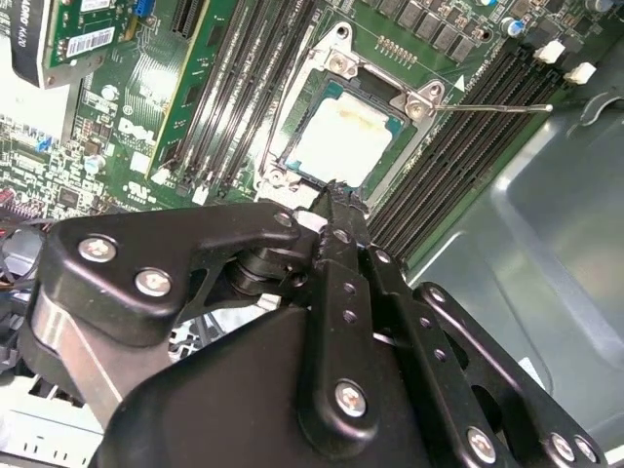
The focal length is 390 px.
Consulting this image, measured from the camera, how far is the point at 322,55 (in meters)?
0.188

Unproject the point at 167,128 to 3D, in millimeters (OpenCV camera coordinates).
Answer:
(-67, -49, 181)

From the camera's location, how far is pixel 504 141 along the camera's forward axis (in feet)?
0.694

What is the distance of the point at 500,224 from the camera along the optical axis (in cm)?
21.1

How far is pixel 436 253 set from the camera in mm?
252

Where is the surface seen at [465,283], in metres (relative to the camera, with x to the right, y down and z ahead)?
(0.088, 0.029, 0.217)

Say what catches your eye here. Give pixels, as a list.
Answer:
- loose locking lever [497,108]

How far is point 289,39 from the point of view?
0.185 metres

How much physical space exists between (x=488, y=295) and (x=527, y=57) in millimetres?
118

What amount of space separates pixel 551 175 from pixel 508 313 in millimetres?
75

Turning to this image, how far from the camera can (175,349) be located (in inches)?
11.88

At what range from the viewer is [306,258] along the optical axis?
11.4 centimetres

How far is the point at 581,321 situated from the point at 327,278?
11.9 cm

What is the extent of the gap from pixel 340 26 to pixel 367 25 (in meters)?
0.013

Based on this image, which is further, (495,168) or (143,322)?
(495,168)

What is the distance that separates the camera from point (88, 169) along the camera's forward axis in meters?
0.219

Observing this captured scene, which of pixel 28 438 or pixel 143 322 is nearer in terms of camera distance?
pixel 143 322
